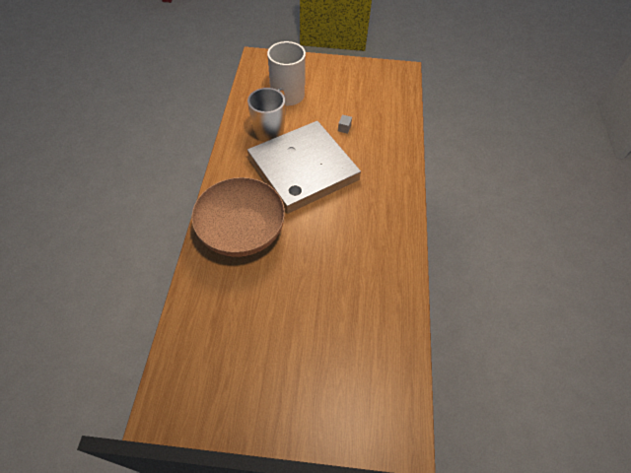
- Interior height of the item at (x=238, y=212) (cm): 6
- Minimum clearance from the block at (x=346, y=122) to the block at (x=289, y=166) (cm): 4
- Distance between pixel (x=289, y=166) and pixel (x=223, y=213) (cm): 20
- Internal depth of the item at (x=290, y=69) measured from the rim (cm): 13
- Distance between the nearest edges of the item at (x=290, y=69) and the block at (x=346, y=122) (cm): 14
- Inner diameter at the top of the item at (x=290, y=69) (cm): 9
